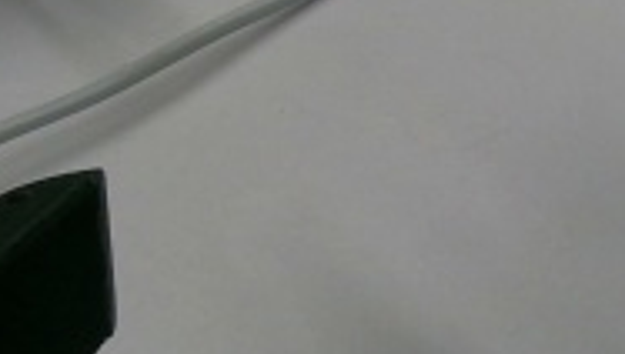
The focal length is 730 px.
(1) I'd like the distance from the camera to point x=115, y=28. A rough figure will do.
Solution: 31 centimeters
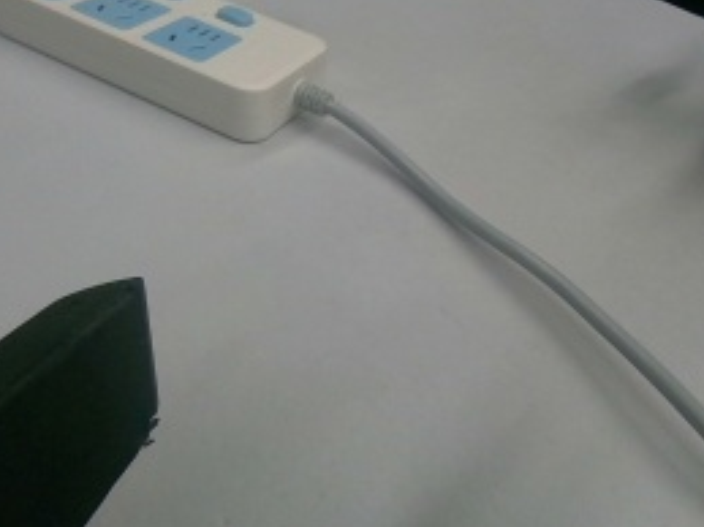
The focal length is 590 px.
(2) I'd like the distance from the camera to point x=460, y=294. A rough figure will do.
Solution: 23 centimeters
